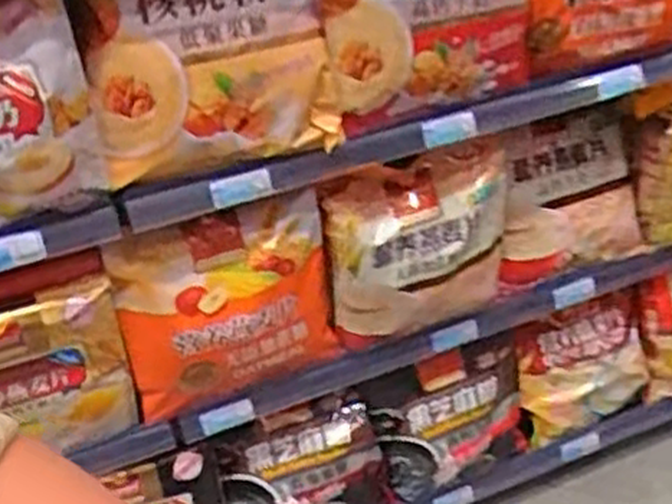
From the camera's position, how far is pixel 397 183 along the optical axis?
1317 mm

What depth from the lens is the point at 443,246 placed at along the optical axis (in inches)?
54.38

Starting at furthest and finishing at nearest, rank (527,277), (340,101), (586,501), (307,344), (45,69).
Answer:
(586,501) → (527,277) → (307,344) → (340,101) → (45,69)

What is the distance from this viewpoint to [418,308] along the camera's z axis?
140.3 cm

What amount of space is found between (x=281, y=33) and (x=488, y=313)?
2.107ft

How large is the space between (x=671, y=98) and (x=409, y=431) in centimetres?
70.9

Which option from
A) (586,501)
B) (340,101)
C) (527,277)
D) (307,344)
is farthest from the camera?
(586,501)

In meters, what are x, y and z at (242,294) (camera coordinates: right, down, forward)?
(-0.138, 0.063, 1.289)

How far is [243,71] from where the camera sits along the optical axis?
1125mm

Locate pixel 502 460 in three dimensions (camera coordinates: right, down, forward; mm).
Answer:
(320, 399, 1677)

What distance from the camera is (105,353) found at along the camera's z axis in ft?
4.09

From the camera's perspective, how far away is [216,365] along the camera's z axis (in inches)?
51.42

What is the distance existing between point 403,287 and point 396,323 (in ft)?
0.24

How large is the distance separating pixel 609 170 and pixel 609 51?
0.26 meters

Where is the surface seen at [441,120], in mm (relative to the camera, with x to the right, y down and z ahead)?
(153, -192, 1275)

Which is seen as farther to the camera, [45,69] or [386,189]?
[386,189]

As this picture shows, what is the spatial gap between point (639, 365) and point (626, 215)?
0.35 m

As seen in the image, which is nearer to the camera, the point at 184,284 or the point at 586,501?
the point at 184,284

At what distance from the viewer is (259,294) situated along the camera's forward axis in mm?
1297

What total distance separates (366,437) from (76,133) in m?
0.76

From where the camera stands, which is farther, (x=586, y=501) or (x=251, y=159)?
(x=586, y=501)

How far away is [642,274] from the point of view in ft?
5.19

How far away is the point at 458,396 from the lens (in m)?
1.57
